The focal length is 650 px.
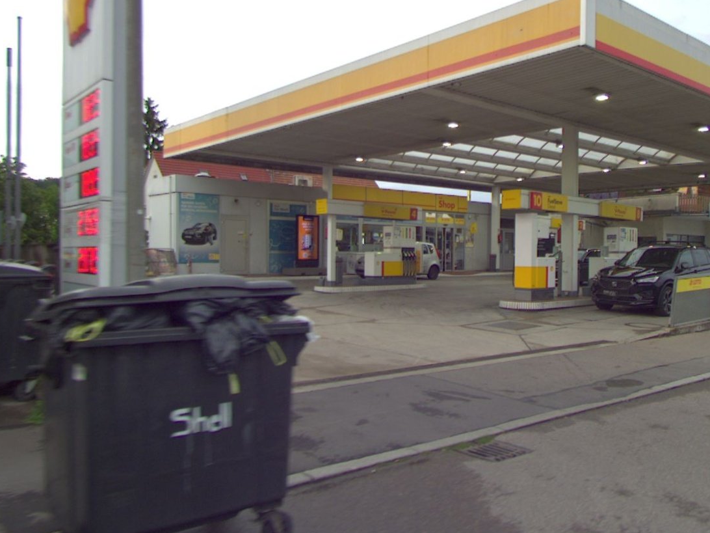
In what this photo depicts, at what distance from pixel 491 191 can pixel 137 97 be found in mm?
28306

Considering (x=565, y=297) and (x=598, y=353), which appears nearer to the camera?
(x=598, y=353)

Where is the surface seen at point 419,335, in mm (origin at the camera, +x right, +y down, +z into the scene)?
(1203, 1223, 11825)

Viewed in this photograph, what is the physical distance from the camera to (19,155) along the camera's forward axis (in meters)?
9.05

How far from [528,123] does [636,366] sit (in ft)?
35.1

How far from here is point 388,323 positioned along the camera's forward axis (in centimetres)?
1329

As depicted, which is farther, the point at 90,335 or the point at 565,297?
the point at 565,297

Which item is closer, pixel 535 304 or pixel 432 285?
pixel 535 304

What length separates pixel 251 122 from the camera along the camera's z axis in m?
19.4

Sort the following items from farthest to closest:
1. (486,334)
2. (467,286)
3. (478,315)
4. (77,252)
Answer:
(77,252), (467,286), (478,315), (486,334)

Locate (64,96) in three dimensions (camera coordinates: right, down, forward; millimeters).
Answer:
(-3521, -1982, 7955)

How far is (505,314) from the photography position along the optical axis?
1497 cm

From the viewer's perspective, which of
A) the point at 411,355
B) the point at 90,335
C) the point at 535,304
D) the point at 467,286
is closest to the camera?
the point at 90,335

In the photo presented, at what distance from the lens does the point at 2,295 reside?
6154mm

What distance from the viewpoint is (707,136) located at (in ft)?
65.7

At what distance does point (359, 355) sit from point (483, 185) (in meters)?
27.6

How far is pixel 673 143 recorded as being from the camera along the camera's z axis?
21.0m

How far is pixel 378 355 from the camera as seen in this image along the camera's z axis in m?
9.77

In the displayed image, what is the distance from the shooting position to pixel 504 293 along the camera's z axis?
19.8 meters

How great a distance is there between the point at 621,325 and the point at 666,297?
2384mm

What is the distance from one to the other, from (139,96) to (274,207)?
19869mm

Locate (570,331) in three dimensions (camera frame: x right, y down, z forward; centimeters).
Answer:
(424, 123, 1253)

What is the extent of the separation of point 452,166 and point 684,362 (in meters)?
19.4
